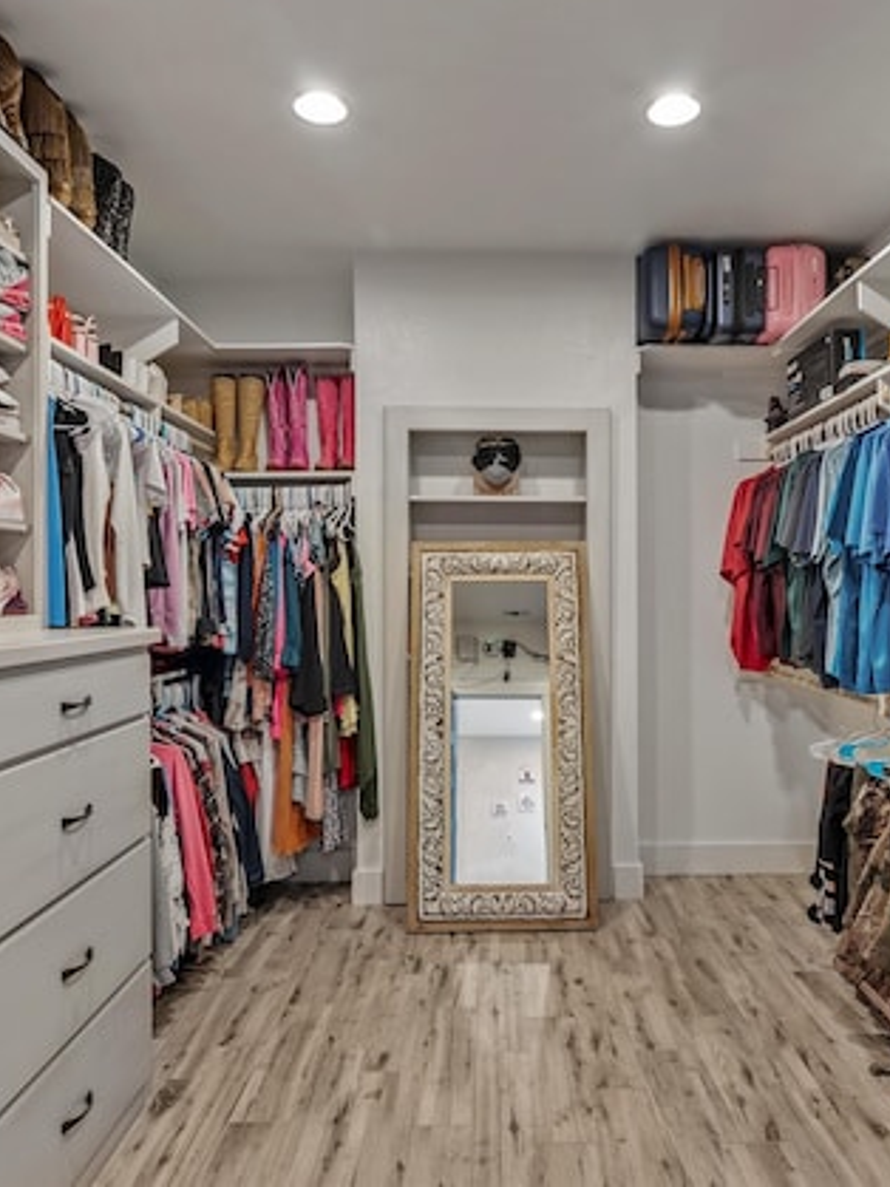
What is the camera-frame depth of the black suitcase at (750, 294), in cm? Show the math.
Opposite edges: (750, 245), (750, 344)
Real span parallel to the image plane ~ 39.3 cm
Span in the image = 344 - 245 = 99 px
Focal length ~ 900 px
Distance from the camera = focal length * real span / span in the image = 900 * 39.3 / 99 = 357.3 cm
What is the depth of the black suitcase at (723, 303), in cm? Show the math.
Opposite edges: (726, 250), (723, 344)
Real span parallel to the image plane ~ 37.1 cm
Span in the image = sqrt((726 - 723)**2 + (344 - 250)**2) = 94 px
Distance from the camera = focal length * real span / span in the image = 900 * 37.1 / 94 = 355.2 cm
